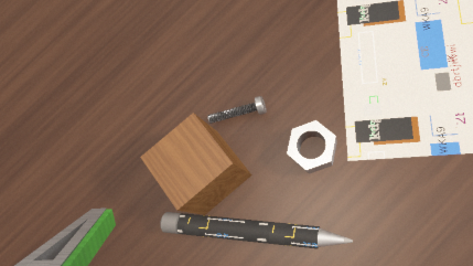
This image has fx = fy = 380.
The approach depth from the fingertips to the nut is about 11.6 cm.
The approach depth from the fingertips to the marker is about 8.3 cm.
The approach depth from the fingertips to the sheet of paper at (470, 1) is about 15.9 cm.
The approach depth from the fingertips to the bolt is about 13.3 cm.
The approach depth from the fingertips to the cube is about 8.7 cm.
The approach depth from the fingertips to pixel (329, 115) is about 12.9 cm.
Relative to where the jaws point in the wrist view, the marker is 6.8 cm down.
Depth aside, aligning with the sheet of paper needs a move of 11.1 cm to the right and 4.7 cm up.
